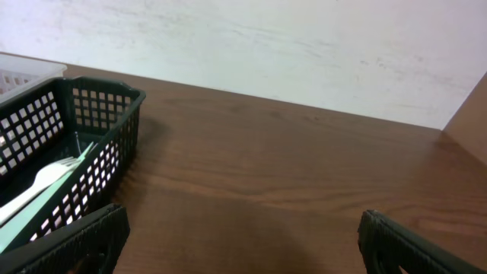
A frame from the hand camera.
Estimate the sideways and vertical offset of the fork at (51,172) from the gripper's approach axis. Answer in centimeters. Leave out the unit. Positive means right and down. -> (-22.1, 8.5)
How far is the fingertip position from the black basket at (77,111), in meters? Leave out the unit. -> 0.375
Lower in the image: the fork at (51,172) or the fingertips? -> the fingertips
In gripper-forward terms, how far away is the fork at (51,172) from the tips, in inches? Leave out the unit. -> 6.6
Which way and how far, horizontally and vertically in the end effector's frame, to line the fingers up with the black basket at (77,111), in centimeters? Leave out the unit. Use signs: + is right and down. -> (-24.9, 4.8)
